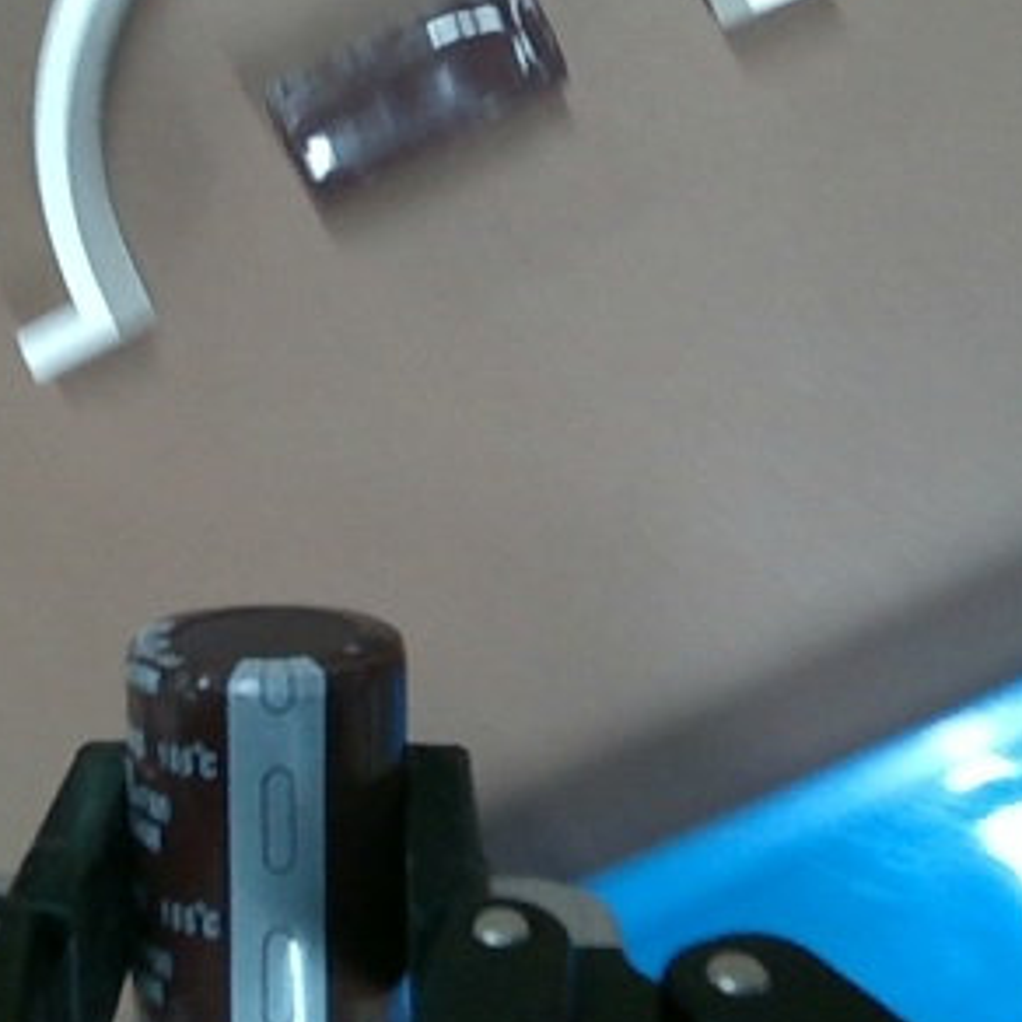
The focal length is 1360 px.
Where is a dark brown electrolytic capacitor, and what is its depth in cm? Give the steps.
Position in the image: (260, 708)
Opposite edges: (138, 864), (400, 864)
Apparent size = 400 − 138 = 262 px
Real size ≈ 2.7 cm
Distance from the camera = focal length × real size / apparent size = 1360 × 2.7 / 262 = 14.0 cm
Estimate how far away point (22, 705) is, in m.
0.343
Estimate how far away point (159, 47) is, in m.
0.316
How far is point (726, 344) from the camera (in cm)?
32.0
